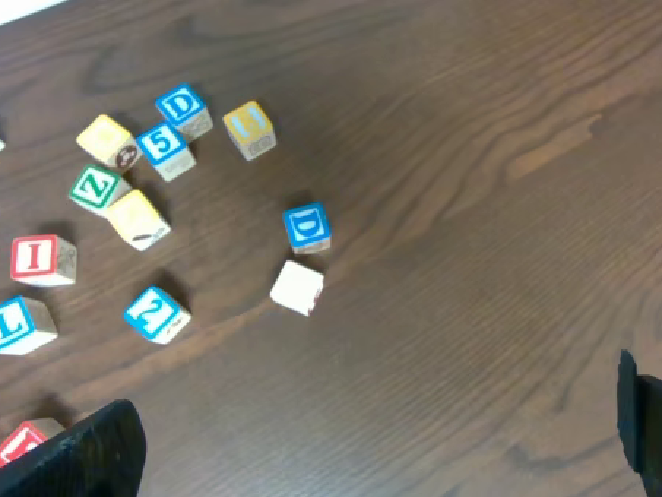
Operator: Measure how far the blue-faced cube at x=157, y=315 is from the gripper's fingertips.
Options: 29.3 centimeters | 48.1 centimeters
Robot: 29.3 centimeters
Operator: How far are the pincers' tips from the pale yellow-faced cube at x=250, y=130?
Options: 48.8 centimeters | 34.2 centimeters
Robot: 34.2 centimeters
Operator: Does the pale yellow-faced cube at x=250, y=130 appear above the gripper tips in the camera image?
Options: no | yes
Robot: yes
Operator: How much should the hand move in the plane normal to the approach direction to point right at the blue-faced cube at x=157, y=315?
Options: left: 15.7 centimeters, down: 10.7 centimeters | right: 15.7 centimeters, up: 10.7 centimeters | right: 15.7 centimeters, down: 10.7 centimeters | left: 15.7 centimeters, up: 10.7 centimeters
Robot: left: 15.7 centimeters, down: 10.7 centimeters
